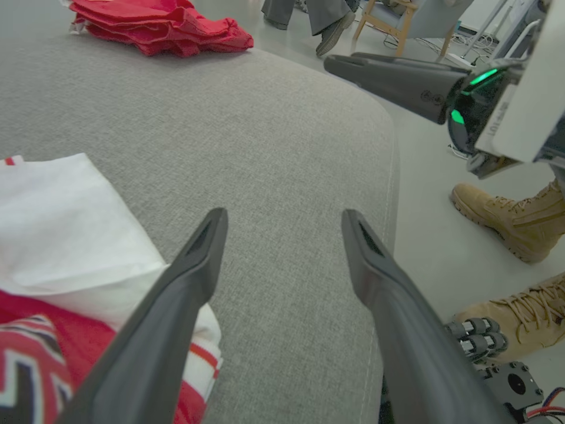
**Which is nearer in depth, the spot at pixel (x=179, y=95) or the spot at pixel (x=216, y=60)?
[1] the spot at pixel (x=216, y=60)
[2] the spot at pixel (x=179, y=95)**
[2] the spot at pixel (x=179, y=95)

**From this vantage point, how far off is the spot at pixel (x=119, y=83)?
[1] 3 inches
[2] 2 inches
[3] 10 inches
[4] 6 inches**
[3] 10 inches

**Estimate the camera's range to the spot at pixel (x=556, y=126).
[1] 5 inches
[2] 16 inches
[3] 3 inches
[4] 9 inches**
[1] 5 inches

**Compare the depth of the spot at pixel (x=188, y=83) and the spot at pixel (x=61, y=103); which is closer to the camera?
[1] the spot at pixel (x=188, y=83)
[2] the spot at pixel (x=61, y=103)**
[2] the spot at pixel (x=61, y=103)

**What's the distance to the spot at pixel (x=280, y=152) from the camera position?
[1] 30 inches
[2] 53 inches
[3] 10 inches
[4] 17 inches**
[3] 10 inches

**How far is the spot at pixel (x=556, y=126) to the spot at pixel (x=119, y=83)?
[1] 12 inches
[2] 20 inches**
[1] 12 inches

